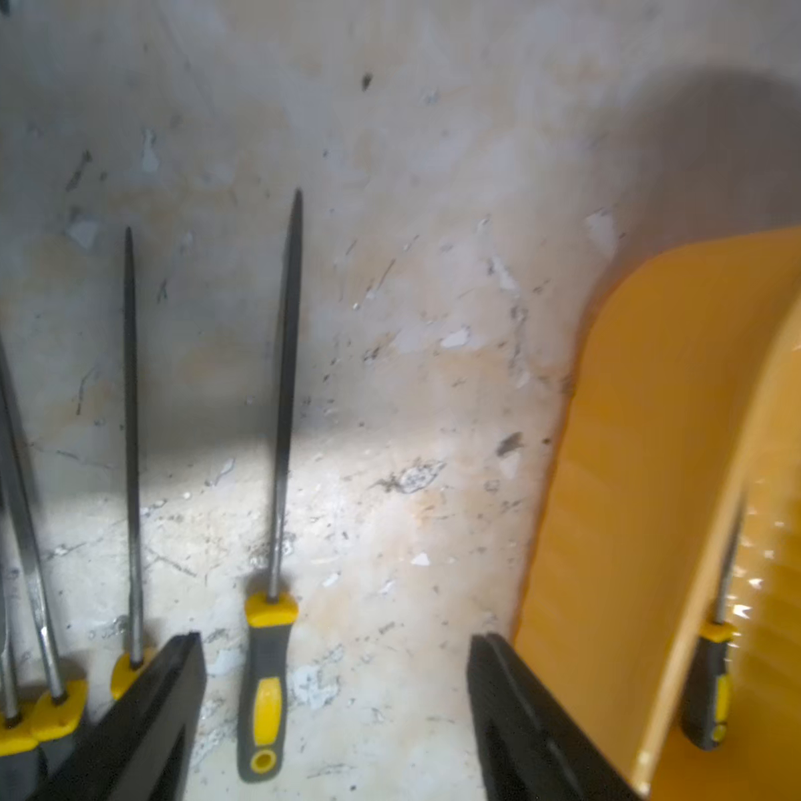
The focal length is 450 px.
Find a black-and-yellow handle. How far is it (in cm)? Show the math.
Position in the image: (705, 705)
Endpoints: (701, 748), (715, 623)
Size in pixels = sqrt((715 - 701)^2 + (748 - 623)^2) = 126 px
Physical size ≈ 5.9 cm
Depth = focal length * physical size / size in pixels = 450 * 5.9 / 126 = 21.1 cm
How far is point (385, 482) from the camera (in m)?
0.16
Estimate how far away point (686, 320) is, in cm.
11.9
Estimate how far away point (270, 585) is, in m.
0.15
